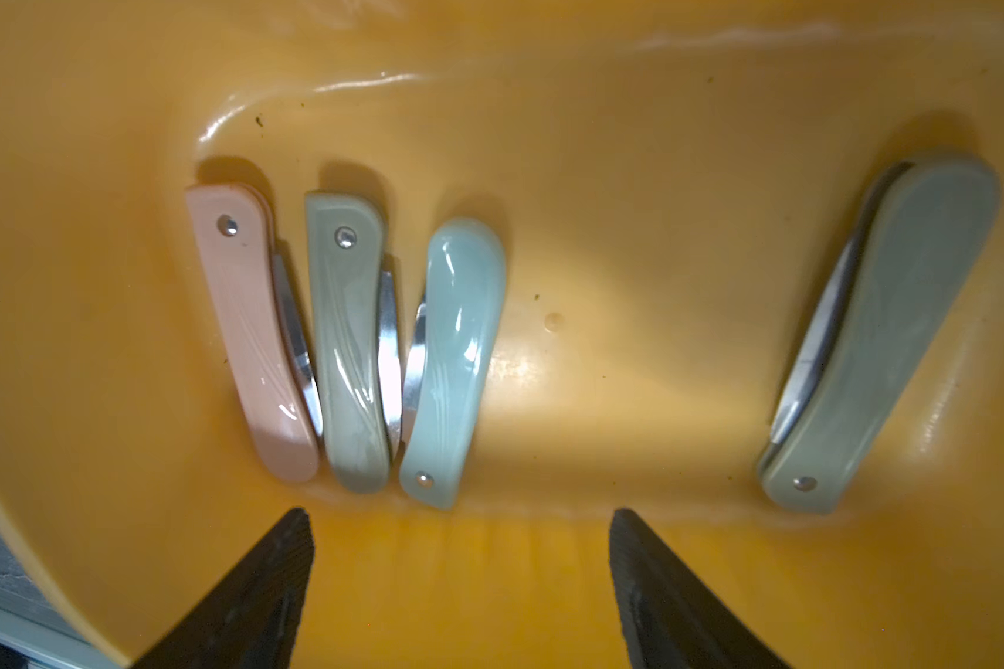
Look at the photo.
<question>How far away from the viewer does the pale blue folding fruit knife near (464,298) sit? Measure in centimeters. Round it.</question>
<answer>11 centimeters</answer>
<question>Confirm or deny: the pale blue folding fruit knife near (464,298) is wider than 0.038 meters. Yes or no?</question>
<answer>no</answer>
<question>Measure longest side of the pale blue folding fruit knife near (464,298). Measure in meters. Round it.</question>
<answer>0.10 meters</answer>
